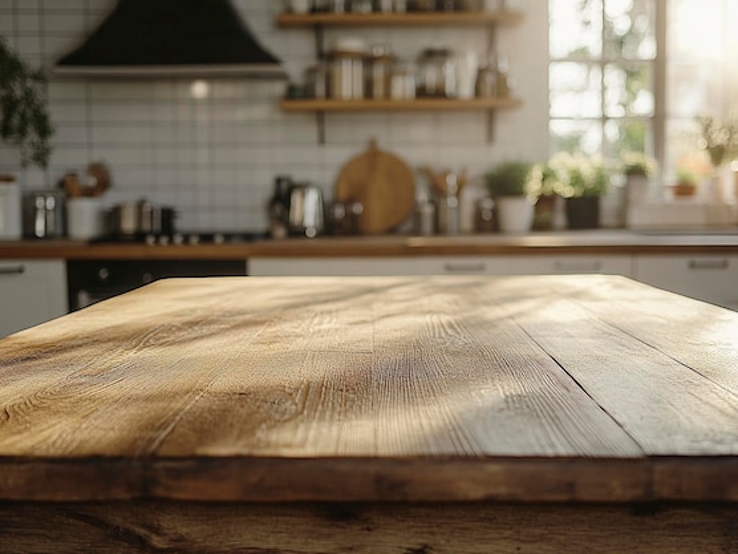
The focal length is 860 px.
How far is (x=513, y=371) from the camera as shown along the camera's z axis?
1.04 metres

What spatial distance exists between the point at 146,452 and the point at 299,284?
1.31 m

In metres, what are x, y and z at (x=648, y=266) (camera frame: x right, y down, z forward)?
(1.04, -0.04, 3.20)

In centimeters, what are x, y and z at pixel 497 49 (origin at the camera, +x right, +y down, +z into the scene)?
(58, -102, 388)

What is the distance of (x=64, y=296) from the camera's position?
3.29 metres

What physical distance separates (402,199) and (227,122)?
863 millimetres

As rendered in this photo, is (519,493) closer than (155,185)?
Yes

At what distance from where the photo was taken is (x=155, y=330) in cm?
137

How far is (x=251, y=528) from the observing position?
2.54ft

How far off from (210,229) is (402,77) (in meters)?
1.10

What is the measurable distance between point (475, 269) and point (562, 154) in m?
1.07

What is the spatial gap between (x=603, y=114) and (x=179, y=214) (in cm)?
202

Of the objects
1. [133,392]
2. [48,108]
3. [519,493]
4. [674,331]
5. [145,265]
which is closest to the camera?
[519,493]

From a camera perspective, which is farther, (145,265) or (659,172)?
(659,172)

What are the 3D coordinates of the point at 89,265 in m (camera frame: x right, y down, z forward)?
(-1.07, -0.05, 3.32)

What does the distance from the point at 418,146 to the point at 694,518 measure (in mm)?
3251

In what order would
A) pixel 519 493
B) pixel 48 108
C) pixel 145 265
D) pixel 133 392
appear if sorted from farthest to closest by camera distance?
1. pixel 48 108
2. pixel 145 265
3. pixel 133 392
4. pixel 519 493

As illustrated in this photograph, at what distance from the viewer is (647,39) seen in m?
4.05

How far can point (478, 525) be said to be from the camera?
766mm

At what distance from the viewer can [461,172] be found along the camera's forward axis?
3900mm

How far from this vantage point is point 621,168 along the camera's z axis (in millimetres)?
3952

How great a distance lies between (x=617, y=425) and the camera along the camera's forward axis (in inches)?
31.0

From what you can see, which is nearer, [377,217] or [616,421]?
[616,421]
